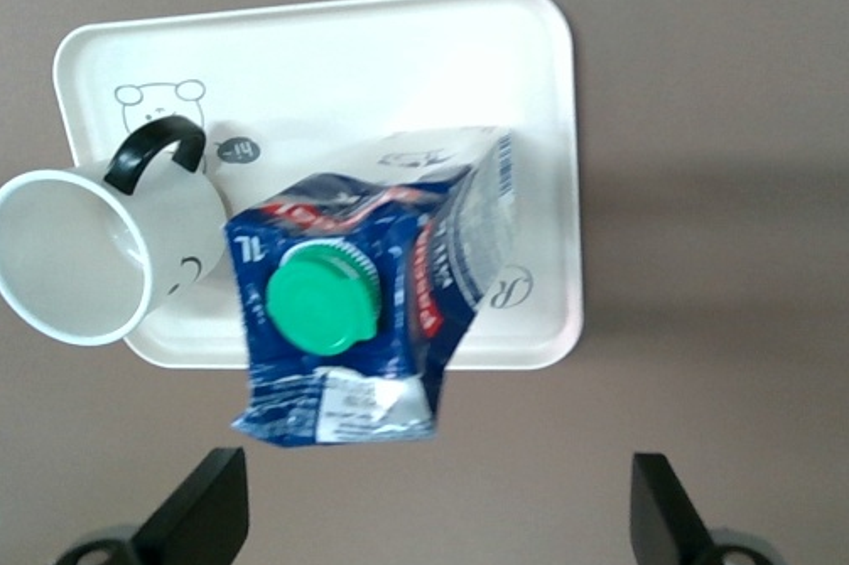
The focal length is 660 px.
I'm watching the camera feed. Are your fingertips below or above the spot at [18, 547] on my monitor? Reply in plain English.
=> The fingertips appear above the spot at [18, 547] in the photo.
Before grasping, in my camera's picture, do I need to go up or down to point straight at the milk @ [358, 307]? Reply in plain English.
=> Looks like up.
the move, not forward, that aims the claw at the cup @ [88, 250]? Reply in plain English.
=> 22.5 cm left and 2.3 cm up, then it's aligned.
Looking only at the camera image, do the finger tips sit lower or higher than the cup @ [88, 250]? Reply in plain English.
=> In the camera image, the finger tips appear lower than the cup @ [88, 250].
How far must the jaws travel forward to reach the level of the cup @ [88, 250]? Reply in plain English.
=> The cup @ [88, 250]: 22.7 cm.
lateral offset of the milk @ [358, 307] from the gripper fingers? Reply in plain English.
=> Approximately 2.6 cm left.
